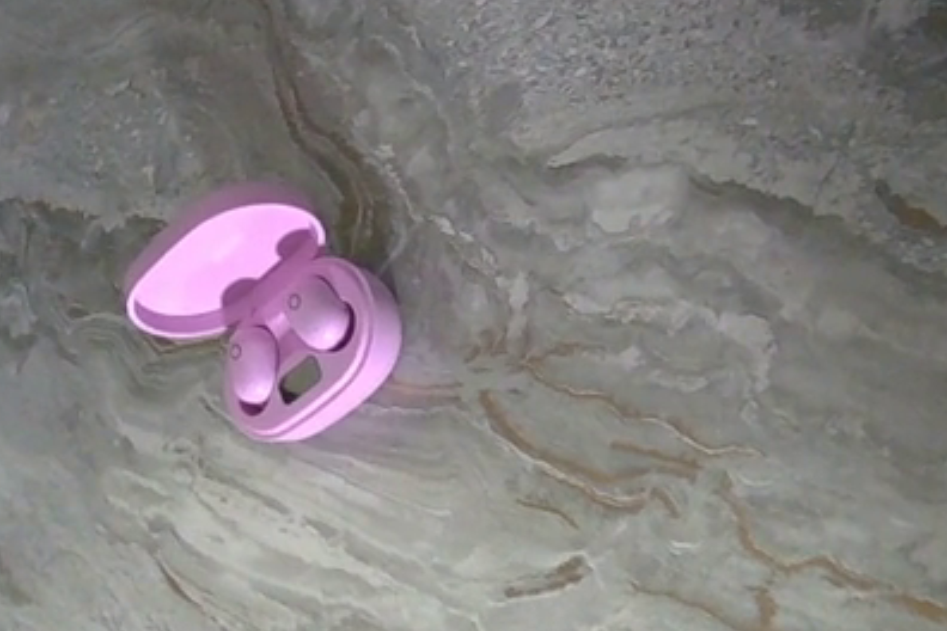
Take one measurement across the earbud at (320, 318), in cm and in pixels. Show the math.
Real span ≈ 1.9 cm
Opposite edges: (294, 292), (343, 341)
Span in pixels = √((343 - 294)² + (341 - 292)²) = 69 px
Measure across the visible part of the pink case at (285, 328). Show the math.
Real span ≈ 6.6 cm
Opposite edges: (177, 220), (360, 402)
Span in pixels = √((360 - 177)² + (402 - 220)²) = 258 px
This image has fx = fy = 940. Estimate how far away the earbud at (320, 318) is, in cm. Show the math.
Distance = focal length · real span / span in pixels = 940 · 1.9 / 69 = 25.9 cm
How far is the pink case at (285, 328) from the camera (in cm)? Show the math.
Distance = focal length · real span / span in pixels = 940 · 6.6 / 258 = 24.0 cm
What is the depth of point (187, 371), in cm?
30.6
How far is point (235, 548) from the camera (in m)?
0.283
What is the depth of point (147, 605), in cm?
30.4
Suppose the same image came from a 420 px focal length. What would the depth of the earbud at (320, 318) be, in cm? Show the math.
Distance = focal length · real span / span in pixels = 420 · 1.9 / 69 = 11.6 cm
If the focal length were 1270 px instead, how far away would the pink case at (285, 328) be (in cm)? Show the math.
Distance = focal length · real span / span in pixels = 1270 · 6.6 / 258 = 32.5 cm
